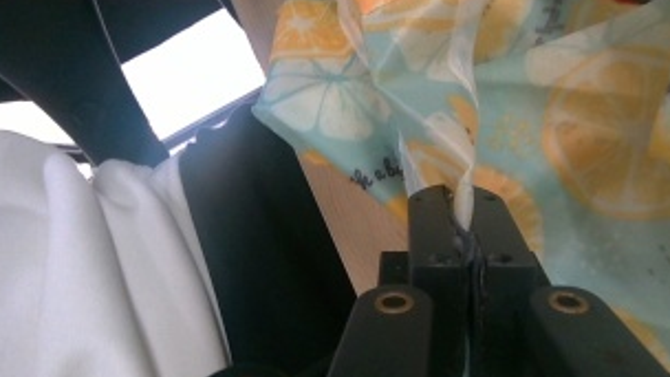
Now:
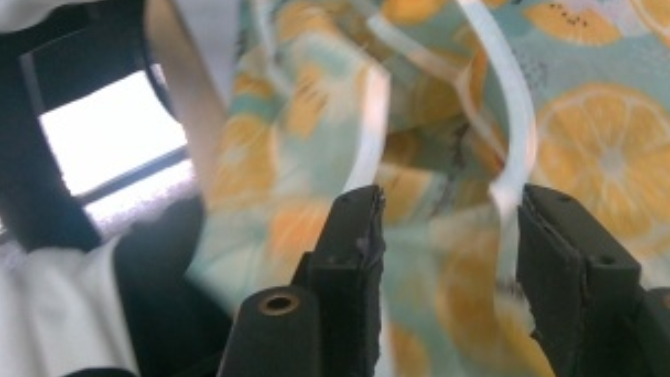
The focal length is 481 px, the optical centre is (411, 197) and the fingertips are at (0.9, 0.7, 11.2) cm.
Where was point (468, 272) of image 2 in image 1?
[578, 108]
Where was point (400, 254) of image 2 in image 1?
[493, 95]
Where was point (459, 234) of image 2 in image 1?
[563, 66]
